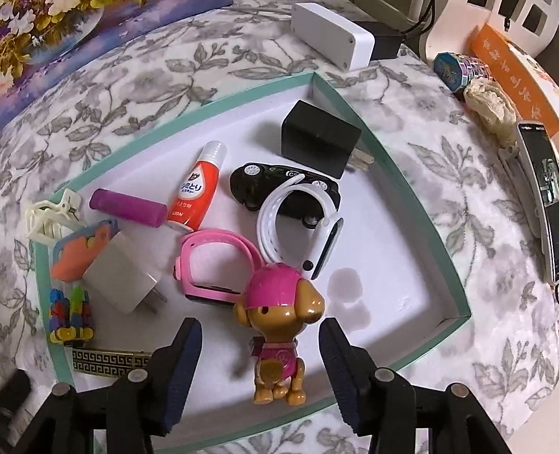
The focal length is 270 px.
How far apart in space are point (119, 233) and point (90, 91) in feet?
0.932

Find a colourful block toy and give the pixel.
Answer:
(71, 316)

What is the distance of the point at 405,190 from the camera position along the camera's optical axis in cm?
17.4

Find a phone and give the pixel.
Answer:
[551, 195]

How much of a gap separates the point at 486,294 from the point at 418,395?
0.534 feet

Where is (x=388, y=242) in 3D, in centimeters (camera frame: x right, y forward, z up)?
(7.9, 18.5, -1.0)

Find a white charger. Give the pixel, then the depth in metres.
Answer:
(123,278), 0.148 metres

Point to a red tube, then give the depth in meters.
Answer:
[198,191], 0.182 meters

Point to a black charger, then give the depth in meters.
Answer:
[319,140], 0.173 meters

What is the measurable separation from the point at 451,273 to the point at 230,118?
0.212 m

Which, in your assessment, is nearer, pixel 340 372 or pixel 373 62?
pixel 340 372

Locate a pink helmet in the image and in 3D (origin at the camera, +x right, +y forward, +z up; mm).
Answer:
(272, 287), at (-3, 127, -29)

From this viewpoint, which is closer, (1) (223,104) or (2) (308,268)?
(2) (308,268)

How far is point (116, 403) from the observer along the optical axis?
5.3cm

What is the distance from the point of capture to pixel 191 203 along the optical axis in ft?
0.585

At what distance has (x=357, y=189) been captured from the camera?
20.0 centimetres

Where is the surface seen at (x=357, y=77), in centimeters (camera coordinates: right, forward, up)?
(8.6, 25.1, 16.2)

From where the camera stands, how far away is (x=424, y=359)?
0.156 meters

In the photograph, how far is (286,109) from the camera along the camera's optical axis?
0.230 meters

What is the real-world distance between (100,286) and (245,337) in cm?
10.2

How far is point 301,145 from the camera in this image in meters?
0.187

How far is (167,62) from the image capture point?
0.901ft
